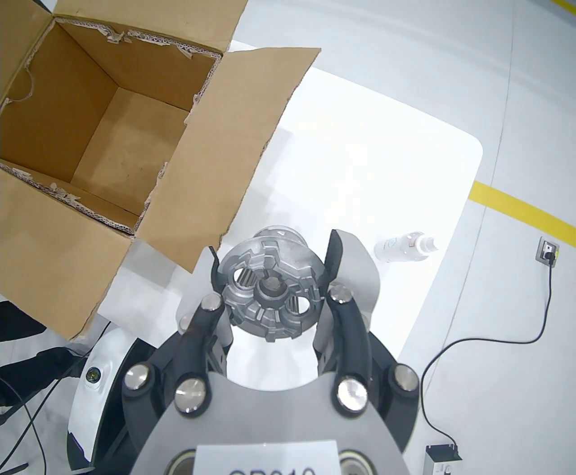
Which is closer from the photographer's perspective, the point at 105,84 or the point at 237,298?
the point at 237,298

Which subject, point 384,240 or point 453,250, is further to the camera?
point 453,250

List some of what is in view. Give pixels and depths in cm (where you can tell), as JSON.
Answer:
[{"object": "small white spray bottle", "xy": [405, 247], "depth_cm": 28.4}, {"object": "white table", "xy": [360, 158], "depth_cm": 38.4}, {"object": "grey metal hub", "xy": [270, 288], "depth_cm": 11.7}, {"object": "black cable", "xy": [495, 341]}]

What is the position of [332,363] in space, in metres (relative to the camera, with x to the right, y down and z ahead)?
(0.018, 0.043, 0.077)

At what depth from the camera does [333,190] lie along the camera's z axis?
0.38 m

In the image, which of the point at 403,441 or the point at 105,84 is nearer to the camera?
the point at 403,441

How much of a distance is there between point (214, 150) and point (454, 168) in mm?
407

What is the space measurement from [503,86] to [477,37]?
0.32m

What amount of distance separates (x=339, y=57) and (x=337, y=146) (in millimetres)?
1048

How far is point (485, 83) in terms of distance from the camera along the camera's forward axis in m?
1.01

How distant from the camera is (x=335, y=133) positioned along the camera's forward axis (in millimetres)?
390

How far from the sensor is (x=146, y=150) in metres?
0.41

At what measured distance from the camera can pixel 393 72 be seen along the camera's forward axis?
1.04 m

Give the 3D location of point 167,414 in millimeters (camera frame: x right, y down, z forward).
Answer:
(-30, 46, 58)

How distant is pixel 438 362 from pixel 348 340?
1.08 metres

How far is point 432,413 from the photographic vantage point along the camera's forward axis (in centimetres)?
83.7

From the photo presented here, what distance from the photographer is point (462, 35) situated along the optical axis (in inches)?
41.10

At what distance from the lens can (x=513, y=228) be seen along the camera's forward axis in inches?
35.42
